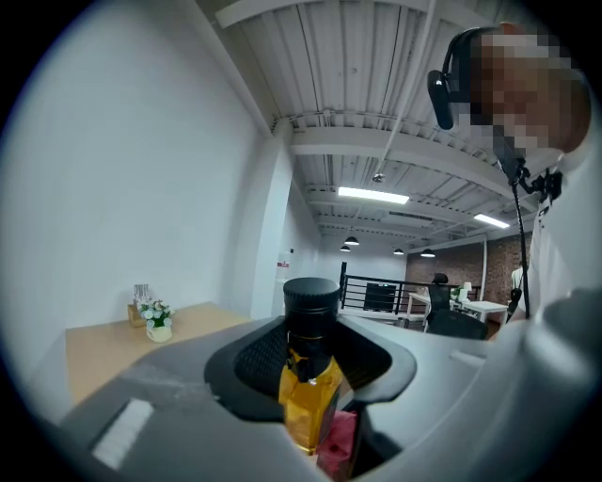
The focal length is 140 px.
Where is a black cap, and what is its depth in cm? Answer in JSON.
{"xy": [310, 298], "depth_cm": 8.6}
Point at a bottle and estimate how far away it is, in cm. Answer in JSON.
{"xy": [316, 363], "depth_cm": 8.9}
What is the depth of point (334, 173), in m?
2.58
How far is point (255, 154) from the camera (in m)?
1.33
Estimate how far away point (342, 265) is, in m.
3.75
